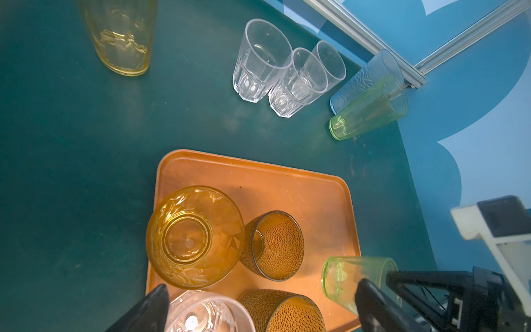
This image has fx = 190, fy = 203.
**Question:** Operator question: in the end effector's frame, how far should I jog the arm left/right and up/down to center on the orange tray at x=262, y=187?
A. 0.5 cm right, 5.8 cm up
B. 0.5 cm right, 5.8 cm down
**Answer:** B

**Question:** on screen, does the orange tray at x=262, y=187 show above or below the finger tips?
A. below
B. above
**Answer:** B

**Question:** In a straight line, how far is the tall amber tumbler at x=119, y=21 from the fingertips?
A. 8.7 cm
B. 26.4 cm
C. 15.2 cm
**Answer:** B

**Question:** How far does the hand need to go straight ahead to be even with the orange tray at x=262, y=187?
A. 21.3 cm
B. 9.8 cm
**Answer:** A

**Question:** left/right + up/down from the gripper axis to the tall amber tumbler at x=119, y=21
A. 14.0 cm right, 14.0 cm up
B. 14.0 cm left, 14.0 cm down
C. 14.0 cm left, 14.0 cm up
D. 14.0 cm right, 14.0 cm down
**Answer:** C

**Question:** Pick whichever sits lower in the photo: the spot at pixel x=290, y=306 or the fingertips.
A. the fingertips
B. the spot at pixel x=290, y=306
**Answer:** B

